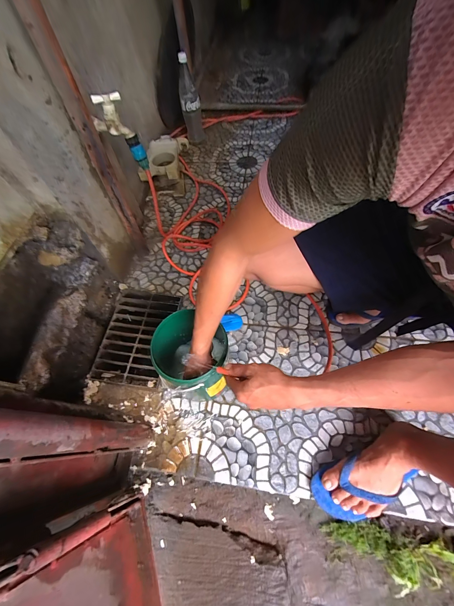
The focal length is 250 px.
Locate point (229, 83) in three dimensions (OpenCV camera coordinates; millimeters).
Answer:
(17, -1349, 1537)

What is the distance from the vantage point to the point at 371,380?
334 millimetres

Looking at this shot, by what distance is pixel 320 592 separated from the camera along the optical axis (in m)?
0.490

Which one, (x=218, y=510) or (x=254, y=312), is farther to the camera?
(x=254, y=312)

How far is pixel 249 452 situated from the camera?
0.587 m

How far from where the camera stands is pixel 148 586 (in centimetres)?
46.8

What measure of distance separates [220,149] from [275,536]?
140.9 cm

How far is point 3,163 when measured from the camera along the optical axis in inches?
20.22

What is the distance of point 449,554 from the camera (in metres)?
0.483

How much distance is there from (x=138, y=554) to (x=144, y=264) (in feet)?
2.519

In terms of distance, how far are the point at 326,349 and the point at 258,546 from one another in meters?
0.472

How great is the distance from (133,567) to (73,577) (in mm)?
185

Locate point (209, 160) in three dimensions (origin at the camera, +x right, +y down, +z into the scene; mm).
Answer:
(-84, -680, 1192)

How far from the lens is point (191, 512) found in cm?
56.4

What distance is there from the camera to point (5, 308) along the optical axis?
0.561 metres

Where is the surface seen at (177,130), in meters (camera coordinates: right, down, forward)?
(-0.256, -0.886, 1.287)

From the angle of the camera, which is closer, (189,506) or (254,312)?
(189,506)

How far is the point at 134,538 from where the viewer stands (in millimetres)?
501

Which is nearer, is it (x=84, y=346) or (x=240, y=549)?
(x=240, y=549)

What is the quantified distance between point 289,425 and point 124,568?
1.344 ft

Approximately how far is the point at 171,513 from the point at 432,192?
73.3 cm

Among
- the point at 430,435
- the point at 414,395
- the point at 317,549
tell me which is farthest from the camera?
the point at 317,549

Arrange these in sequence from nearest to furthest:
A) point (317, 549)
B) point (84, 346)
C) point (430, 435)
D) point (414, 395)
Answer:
point (414, 395)
point (430, 435)
point (317, 549)
point (84, 346)
